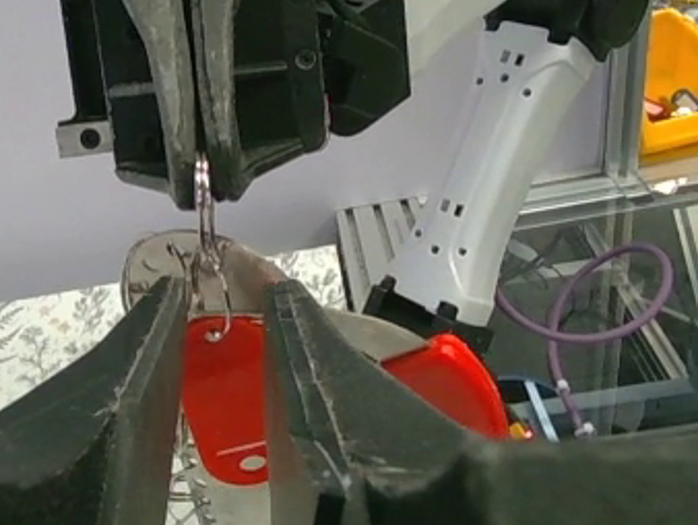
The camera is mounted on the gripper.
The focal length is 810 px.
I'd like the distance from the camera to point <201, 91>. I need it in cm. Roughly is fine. 16 cm
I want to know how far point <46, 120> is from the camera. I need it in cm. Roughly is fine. 76 cm
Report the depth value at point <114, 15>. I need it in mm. 202 mm
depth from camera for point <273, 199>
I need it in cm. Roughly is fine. 87 cm
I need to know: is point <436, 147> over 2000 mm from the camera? no
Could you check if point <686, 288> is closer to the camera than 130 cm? yes
